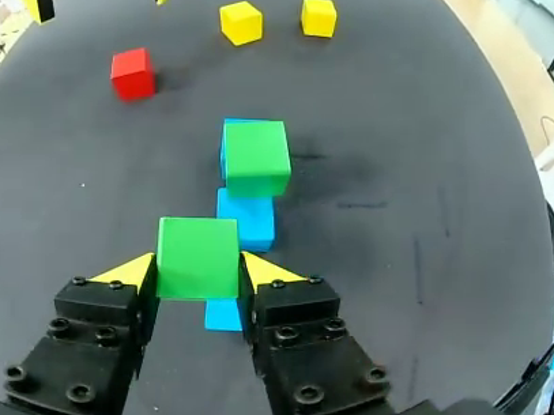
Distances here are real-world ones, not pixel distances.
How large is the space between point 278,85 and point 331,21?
9.8 cm

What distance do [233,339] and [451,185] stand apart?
19.4cm

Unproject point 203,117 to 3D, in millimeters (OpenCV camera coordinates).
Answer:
(-54, -67, 204)

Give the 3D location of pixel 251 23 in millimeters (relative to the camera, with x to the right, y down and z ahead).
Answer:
(-17, -166, 223)

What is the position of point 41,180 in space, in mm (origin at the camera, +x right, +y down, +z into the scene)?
(-180, -13, 168)

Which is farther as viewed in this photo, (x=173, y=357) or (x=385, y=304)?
(x=385, y=304)

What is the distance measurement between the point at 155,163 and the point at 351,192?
0.137 metres

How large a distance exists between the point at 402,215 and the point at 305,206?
0.072 meters

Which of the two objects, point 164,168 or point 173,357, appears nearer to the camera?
point 173,357

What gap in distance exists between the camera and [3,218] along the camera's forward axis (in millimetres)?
152

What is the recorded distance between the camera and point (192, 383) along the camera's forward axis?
14.1 centimetres

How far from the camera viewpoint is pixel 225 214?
0.149 m

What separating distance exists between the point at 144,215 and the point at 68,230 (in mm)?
59

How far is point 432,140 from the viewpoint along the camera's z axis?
220mm

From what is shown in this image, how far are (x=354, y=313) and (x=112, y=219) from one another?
16.6 cm

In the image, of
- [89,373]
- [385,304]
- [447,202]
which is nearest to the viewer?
[89,373]

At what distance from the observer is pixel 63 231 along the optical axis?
15.9cm

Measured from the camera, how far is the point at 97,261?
15.7 cm

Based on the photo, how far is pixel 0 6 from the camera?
3.787 feet

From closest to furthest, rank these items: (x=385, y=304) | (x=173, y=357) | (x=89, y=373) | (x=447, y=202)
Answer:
(x=89, y=373)
(x=173, y=357)
(x=385, y=304)
(x=447, y=202)

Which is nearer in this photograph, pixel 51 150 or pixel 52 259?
pixel 52 259

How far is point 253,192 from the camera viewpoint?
0.480ft

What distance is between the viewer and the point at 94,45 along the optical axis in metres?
0.225
